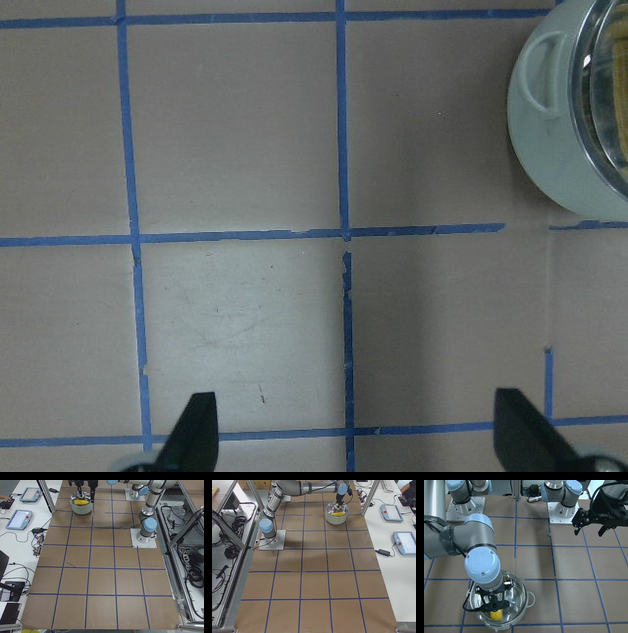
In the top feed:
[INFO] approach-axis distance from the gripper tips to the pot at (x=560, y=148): 26.7 cm
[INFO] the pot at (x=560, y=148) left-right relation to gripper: right
